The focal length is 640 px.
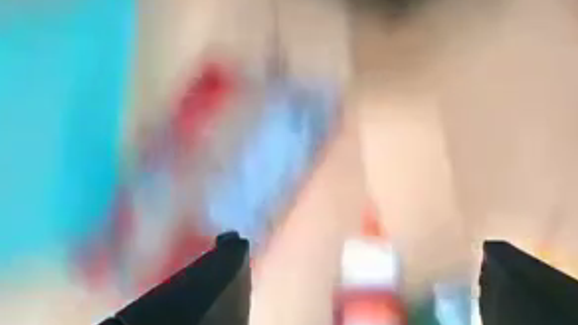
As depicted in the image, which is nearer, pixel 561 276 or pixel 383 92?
pixel 561 276

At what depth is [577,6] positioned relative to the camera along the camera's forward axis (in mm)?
392

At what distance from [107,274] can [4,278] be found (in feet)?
0.233

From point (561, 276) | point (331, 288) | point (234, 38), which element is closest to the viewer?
point (561, 276)

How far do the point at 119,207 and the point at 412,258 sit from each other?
168 mm

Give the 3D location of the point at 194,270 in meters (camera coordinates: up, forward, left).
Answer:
(-0.015, 0.090, 0.013)

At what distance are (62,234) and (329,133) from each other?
0.524 ft

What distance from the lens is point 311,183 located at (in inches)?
14.45

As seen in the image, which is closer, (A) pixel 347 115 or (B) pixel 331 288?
(B) pixel 331 288

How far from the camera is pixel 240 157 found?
0.371 metres

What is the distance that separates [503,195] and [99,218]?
0.720ft

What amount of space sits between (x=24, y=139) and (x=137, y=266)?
144 millimetres

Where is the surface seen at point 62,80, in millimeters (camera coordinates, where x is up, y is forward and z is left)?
(58, 454, 160)

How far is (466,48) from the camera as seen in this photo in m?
0.394

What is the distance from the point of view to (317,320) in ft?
1.062

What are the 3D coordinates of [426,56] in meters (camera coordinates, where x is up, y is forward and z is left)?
(0.066, 0.398, -0.086)

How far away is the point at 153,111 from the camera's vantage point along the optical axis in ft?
1.381

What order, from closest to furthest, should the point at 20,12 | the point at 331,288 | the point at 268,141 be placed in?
the point at 331,288
the point at 268,141
the point at 20,12

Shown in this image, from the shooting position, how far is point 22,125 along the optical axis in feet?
1.440

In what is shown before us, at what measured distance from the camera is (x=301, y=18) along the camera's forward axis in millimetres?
439

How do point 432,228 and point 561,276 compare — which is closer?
point 561,276

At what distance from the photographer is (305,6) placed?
17.47 inches

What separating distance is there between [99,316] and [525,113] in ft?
0.861
